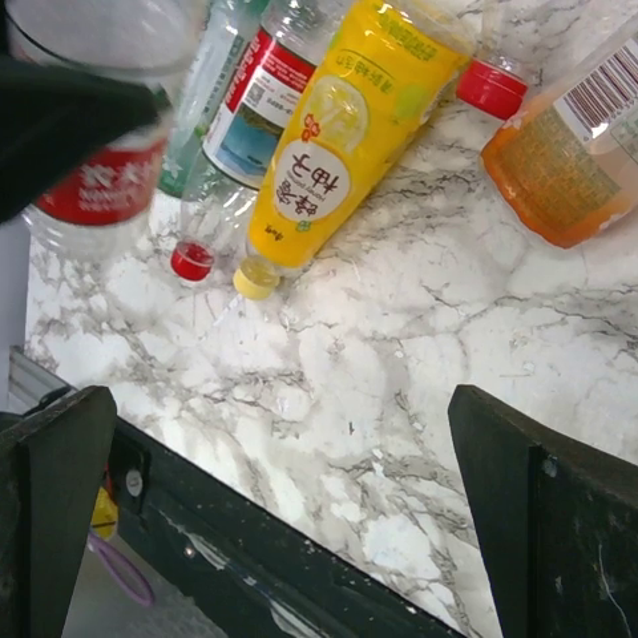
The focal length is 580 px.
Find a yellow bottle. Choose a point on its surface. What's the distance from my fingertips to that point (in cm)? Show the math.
Where the fingertips would meet: pixel (278, 394), depth ≈ 14.9 cm
Yellow bottle: pixel (400, 52), depth ≈ 28.3 cm
Ahead = object depth - fingertip depth = 28.3 - 14.9 = 13.4 cm
Right of the fingertips ≈ 5.4 cm
Down from the fingertips ≈ -15.2 cm
Straight-line distance = sqrt(ahead^2 + right^2 + down^2) = sqrt(13.4^2 + 5.4^2 + (-15.2)^2) = 21.0 cm
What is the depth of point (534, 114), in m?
0.24
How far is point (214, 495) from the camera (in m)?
0.50
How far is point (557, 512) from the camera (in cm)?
8.9
